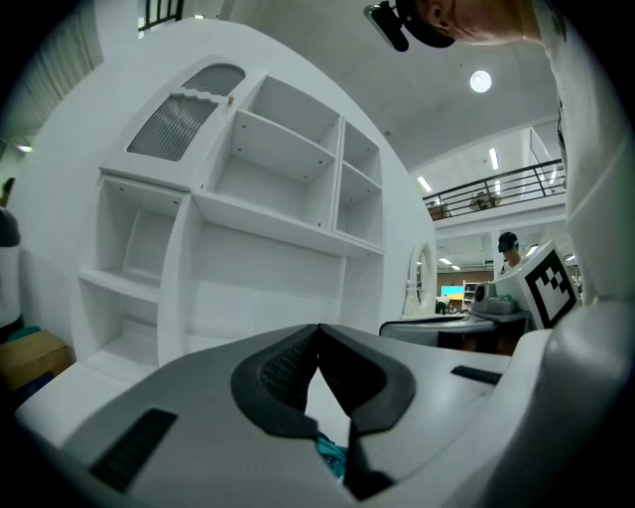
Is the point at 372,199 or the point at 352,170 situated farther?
the point at 372,199

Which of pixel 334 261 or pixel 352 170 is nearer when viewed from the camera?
pixel 352 170

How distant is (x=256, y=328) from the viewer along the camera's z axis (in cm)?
57.7

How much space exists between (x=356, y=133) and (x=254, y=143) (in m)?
0.556

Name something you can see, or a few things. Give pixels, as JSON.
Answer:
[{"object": "umbrella", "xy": [330, 457]}]

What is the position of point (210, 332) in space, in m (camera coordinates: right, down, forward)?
(-0.422, 0.317, 0.480)

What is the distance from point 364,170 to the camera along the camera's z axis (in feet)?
2.735

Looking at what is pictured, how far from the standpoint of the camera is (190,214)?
0.327 m

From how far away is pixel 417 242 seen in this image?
146.5cm

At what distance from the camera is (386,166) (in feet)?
4.142

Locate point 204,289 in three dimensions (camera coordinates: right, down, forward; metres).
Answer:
(-0.437, 0.140, 0.495)

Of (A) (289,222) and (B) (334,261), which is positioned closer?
(A) (289,222)

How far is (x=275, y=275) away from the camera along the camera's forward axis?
0.650 m

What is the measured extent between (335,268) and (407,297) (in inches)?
34.91

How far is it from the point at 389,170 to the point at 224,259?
1.559 metres

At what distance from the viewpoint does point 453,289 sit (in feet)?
18.326

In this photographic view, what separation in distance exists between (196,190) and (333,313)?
796 millimetres

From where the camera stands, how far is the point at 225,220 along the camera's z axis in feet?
1.577
